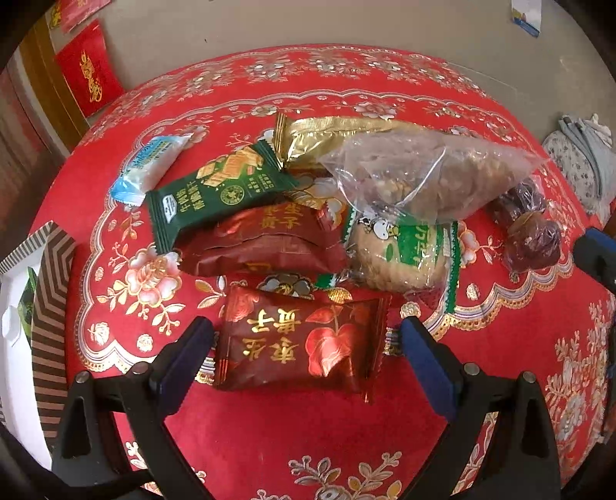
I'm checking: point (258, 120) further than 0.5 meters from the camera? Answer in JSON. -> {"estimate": false}
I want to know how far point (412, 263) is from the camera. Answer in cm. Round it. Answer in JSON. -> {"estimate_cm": 11}
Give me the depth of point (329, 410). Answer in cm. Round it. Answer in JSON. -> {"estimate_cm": 9}
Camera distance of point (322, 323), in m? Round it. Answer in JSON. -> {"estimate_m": 0.09}
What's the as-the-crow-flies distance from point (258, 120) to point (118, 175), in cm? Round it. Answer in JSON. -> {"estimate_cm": 16}
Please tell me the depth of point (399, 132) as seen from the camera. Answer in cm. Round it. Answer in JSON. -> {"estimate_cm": 11}
